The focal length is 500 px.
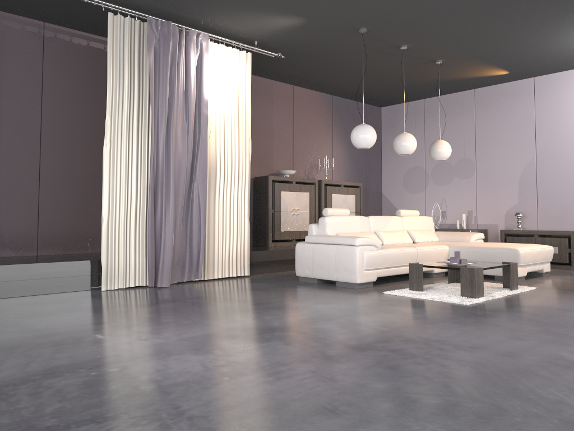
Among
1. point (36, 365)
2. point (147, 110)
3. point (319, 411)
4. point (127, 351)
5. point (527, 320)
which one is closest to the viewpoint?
point (319, 411)

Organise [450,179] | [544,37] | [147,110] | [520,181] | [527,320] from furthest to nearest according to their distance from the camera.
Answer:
[450,179] → [520,181] → [544,37] → [147,110] → [527,320]

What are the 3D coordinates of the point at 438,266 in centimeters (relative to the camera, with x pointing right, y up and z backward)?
(145, -73, -477)

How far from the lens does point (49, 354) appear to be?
264cm

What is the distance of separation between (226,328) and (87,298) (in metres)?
1.87

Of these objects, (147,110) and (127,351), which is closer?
(127,351)

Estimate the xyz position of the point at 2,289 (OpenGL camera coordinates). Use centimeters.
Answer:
(-257, -89, -449)

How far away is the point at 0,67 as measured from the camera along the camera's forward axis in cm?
545

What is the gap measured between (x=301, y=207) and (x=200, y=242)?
2.69 metres

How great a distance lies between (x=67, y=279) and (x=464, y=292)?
380cm

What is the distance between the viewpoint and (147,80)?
5.36 metres

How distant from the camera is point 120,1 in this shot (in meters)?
5.23

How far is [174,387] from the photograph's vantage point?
214 centimetres

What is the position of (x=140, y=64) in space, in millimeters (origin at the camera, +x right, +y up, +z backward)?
(-1573, 1363, -5347)

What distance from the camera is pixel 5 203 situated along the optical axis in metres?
5.43

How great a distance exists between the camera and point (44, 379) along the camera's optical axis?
224 centimetres

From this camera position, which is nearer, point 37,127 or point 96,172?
point 37,127

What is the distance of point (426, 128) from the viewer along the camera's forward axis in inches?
369

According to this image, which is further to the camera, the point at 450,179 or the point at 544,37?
the point at 450,179

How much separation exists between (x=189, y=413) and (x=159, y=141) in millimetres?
3837

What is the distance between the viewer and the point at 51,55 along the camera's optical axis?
229 inches

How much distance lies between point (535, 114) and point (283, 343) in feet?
22.2

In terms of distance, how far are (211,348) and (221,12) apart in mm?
3941
